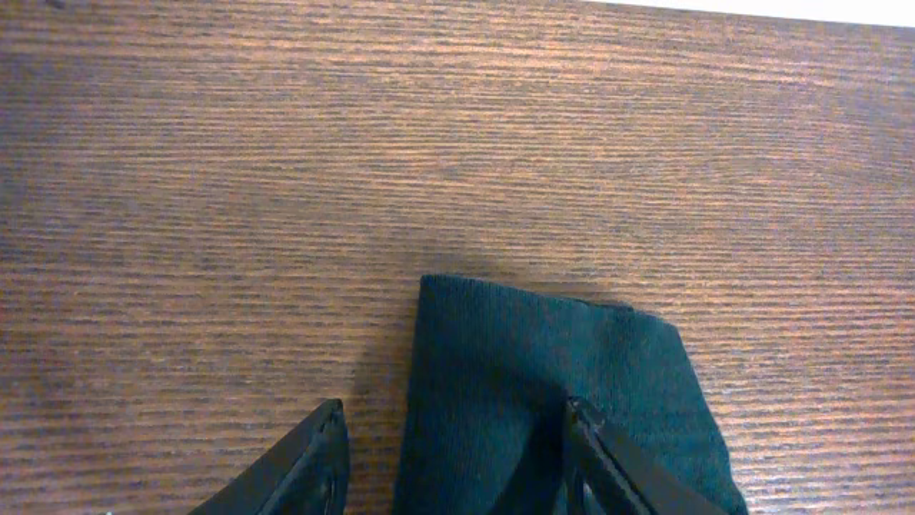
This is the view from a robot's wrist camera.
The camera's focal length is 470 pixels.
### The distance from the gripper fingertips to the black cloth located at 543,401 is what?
Around 0.8 inches

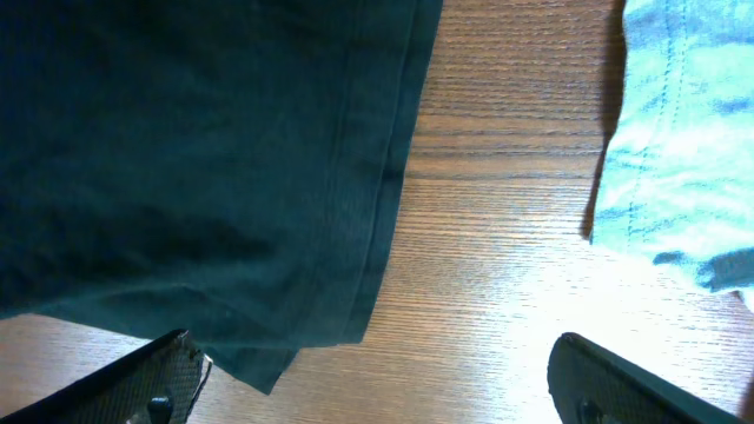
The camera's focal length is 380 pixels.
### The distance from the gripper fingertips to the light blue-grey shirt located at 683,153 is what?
Around 6.0 inches

